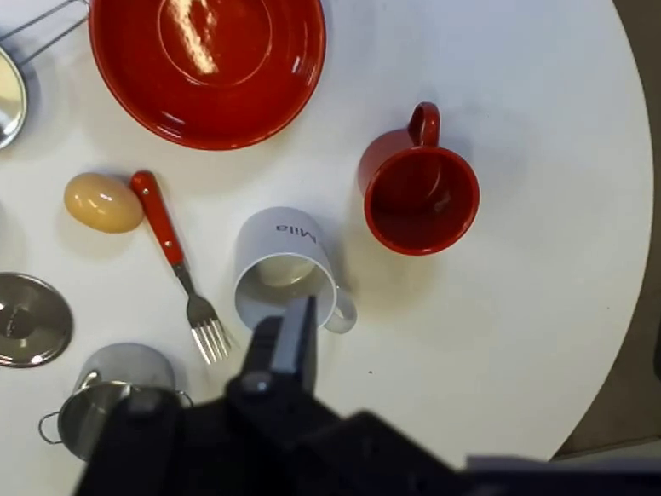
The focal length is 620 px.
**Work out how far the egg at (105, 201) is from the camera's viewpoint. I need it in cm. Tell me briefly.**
Estimated at 50.5 cm.

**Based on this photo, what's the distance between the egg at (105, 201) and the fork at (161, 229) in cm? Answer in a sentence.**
It comes to 5.6 cm.

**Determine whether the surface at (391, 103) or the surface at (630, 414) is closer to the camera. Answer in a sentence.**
That would be the surface at (391, 103).

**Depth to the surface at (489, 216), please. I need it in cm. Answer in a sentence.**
Its depth is about 57.7 cm.

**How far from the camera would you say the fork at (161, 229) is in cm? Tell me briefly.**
Somewhere near 54.6 cm.

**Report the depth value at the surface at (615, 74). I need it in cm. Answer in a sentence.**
I'd estimate 53.1 cm.

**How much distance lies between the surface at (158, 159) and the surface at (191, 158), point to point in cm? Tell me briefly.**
Approximately 2.7 cm.

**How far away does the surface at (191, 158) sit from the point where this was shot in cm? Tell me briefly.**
Somewhere near 53.2 cm.

